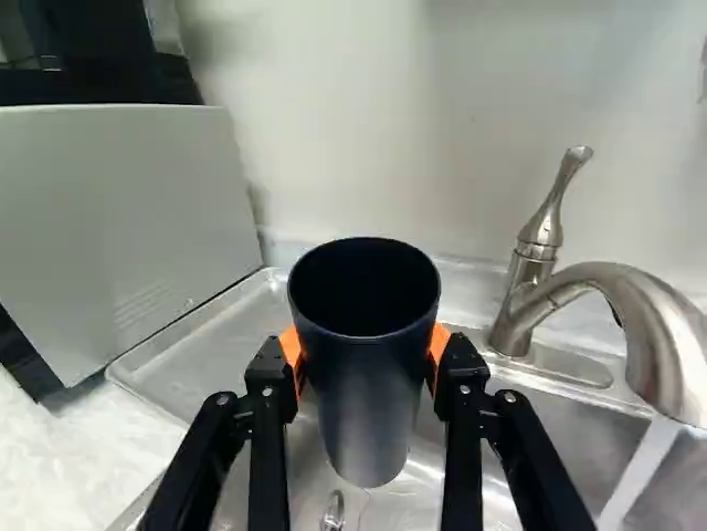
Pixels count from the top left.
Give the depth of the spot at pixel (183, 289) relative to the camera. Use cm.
Depth: 41.7 centimetres.
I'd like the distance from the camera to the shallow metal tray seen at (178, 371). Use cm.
36.1 centimetres from the camera.
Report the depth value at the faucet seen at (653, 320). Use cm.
Roughly 14.7 centimetres from the viewpoint.
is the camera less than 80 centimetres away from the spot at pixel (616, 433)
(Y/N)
Y
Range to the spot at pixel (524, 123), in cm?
Around 34.4 centimetres.
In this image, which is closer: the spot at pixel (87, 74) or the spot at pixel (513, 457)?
The spot at pixel (513, 457) is in front.
